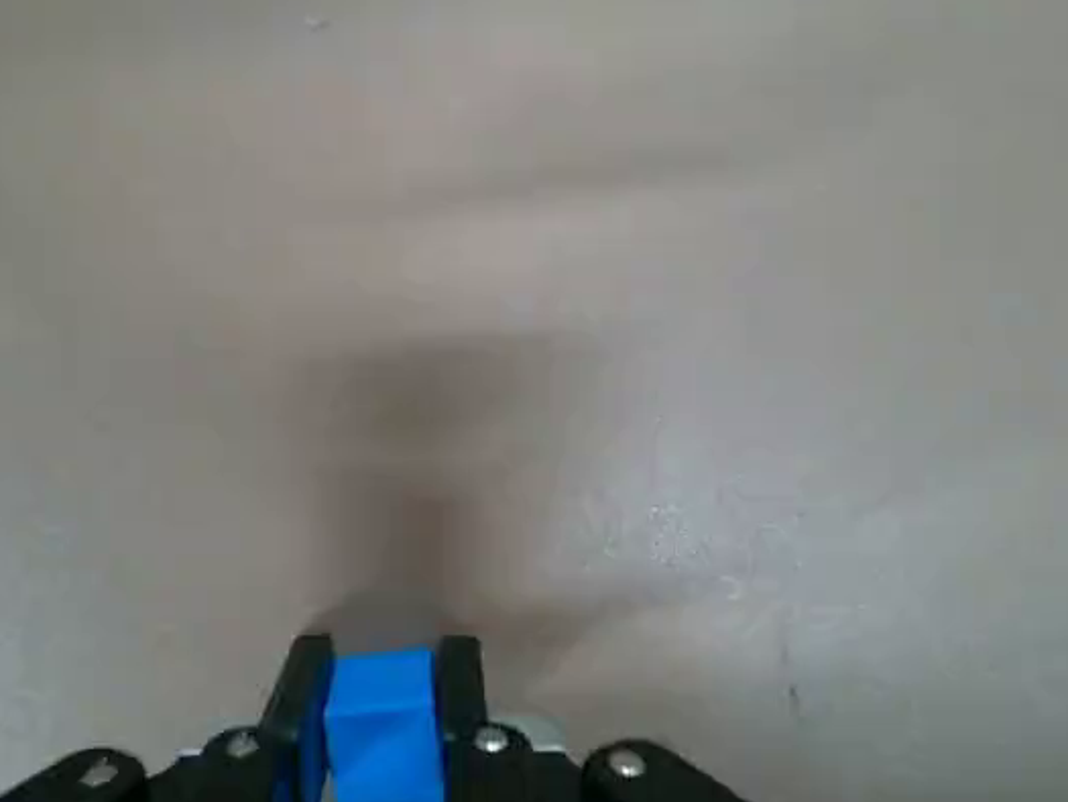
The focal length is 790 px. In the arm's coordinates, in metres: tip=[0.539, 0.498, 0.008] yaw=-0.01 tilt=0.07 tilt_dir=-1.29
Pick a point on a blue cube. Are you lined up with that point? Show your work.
Blue cube: at (385, 768)
Spot straight below the gripper: (394, 670)
Offset right in the image ≈ -0.001 m
Offset up in the image ≈ -0.002 m
Image right, in the arm's axes = (cos(yaw), sin(yaw)) = (cos(-0.01), sin(-0.01)) = (1.000, -0.010)
Image up, in the arm's axes = (-sin(yaw), cos(yaw)) = (0.010, 1.000)
Move = offset right * image right + offset up * image up = -0.001 * (1.000, -0.010) + (-0.002) * (0.010, 1.000) = (-0.001, -0.002) m
New position = tip + move = (0.539, 0.498) + (-0.001, -0.002) = (0.538, 0.496) m
Length of the move = sqrt((-0.001)^2 + (-0.002)^2) = 0.002 m
Lined up (within 0.02 m)? 0.002 < 0.02, so yes
